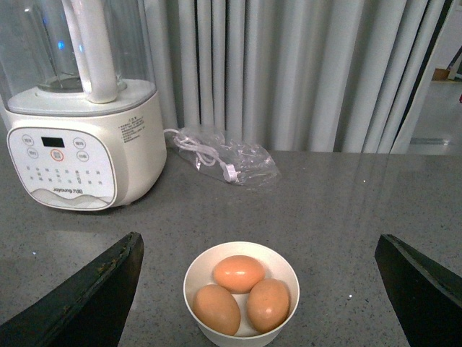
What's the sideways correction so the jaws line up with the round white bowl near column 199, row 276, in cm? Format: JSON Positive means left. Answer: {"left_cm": 4.4}
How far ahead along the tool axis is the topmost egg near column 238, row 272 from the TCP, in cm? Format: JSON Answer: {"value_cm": 14.3}
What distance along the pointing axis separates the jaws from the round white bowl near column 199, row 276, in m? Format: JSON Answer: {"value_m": 0.145}
